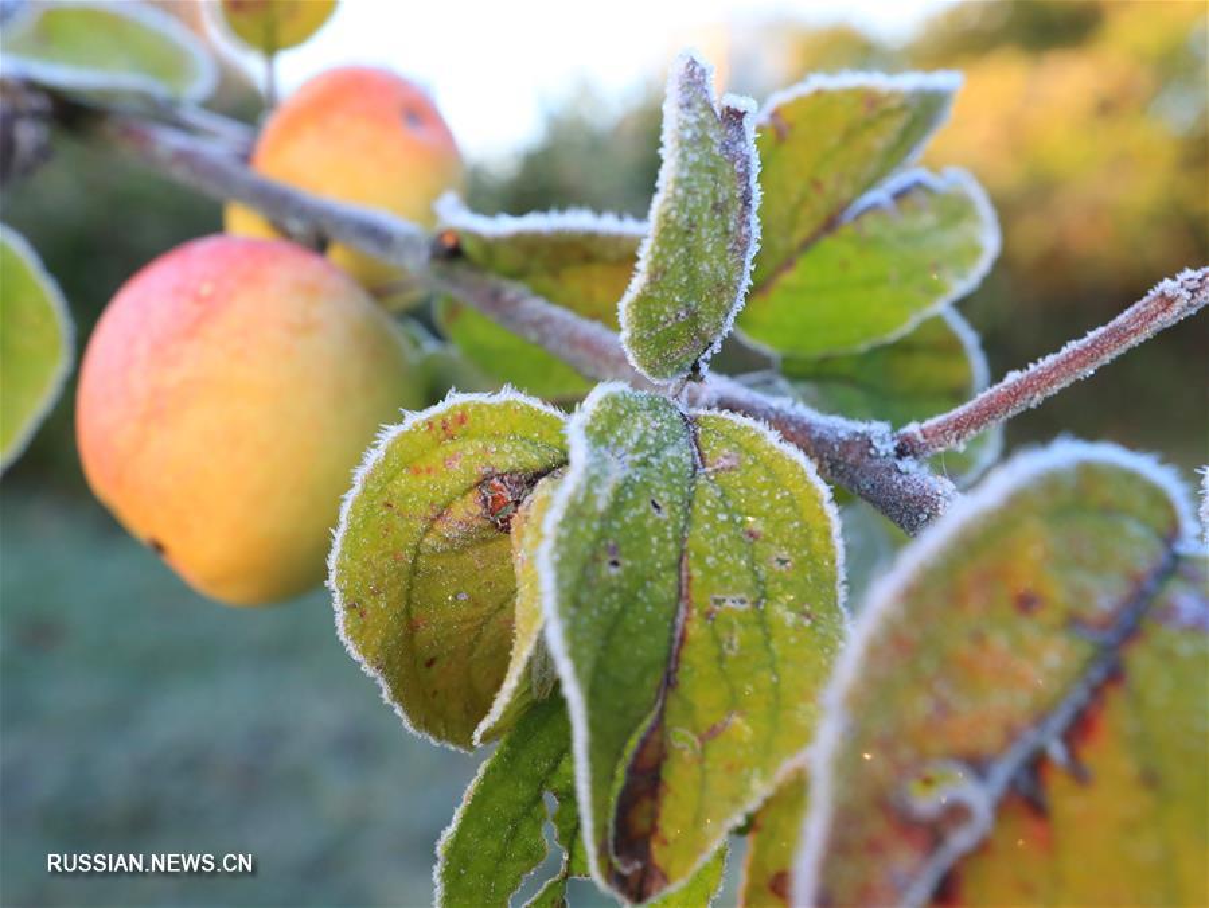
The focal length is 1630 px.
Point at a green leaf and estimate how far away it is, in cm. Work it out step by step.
Location: (440, 556)
Opposite edges: (408, 723), (472, 397)
Span in the image = √((472 − 408)² + (723 − 397)²) = 332 px
Physical span ≈ 3.7 cm
Distance = focal length × physical span / span in the image = 1630 × 3.7 / 332 = 18.2 cm
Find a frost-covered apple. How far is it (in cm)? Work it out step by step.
Location: (238, 409)
Opposite edges: (201, 589), (270, 242)
Span in the image = √((270 − 201)² + (589 − 242)²) = 354 px
Physical span ≈ 5.5 cm
Distance = focal length × physical span / span in the image = 1630 × 5.5 / 354 = 25.3 cm
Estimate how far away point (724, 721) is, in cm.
16.0
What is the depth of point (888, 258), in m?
0.252
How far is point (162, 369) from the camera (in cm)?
24.8
